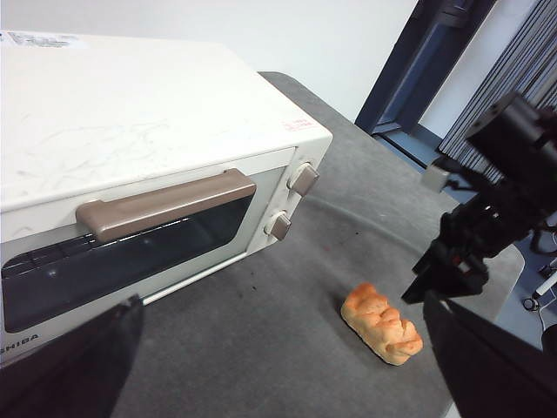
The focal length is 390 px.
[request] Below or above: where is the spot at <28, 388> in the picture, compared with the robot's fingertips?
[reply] below
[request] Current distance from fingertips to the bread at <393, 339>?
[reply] 38.8 cm
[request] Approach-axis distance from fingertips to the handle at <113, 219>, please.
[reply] 12.0 cm
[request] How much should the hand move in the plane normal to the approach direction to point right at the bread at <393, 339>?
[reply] 12.7 cm right, 23.7 cm down
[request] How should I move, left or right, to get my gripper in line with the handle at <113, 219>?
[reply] left
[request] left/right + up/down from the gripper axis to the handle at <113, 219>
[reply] 10.6 cm left, 2.0 cm down
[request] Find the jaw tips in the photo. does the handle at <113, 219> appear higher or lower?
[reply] higher
